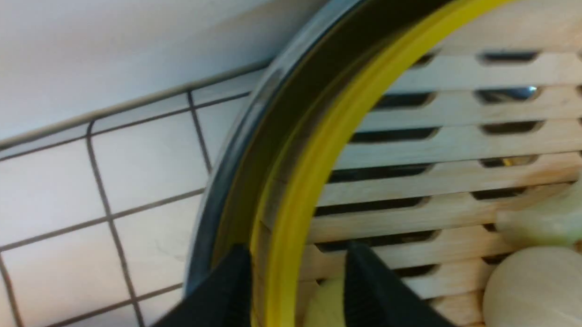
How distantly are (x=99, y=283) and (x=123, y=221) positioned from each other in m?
0.027

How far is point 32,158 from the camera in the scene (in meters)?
0.173

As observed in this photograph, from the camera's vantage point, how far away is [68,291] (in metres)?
0.172

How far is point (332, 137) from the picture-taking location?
13.0 cm

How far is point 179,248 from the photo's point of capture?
7.12 inches

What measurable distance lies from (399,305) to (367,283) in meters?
0.011

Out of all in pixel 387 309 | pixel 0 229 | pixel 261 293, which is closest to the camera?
pixel 387 309

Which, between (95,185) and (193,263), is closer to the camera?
(193,263)

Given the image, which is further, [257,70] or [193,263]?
[257,70]

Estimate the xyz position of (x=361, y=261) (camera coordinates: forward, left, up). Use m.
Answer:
(0.101, -0.017, -0.024)

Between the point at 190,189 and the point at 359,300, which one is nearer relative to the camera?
the point at 359,300

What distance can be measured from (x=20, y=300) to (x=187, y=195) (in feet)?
0.252

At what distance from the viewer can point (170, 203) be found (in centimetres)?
18.1

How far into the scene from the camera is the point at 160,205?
0.593ft

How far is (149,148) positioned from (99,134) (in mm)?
20

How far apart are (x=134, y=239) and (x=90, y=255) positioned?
18 mm

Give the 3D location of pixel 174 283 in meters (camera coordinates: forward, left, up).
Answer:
(0.180, 0.050, -0.051)

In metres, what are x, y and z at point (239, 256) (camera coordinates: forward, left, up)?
(0.106, 0.013, -0.023)

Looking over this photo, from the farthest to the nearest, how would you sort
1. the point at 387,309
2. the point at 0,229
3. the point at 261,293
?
the point at 0,229 → the point at 261,293 → the point at 387,309

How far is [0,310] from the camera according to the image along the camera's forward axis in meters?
0.168

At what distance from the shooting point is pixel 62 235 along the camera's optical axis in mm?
174

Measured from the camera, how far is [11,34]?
0.483 ft
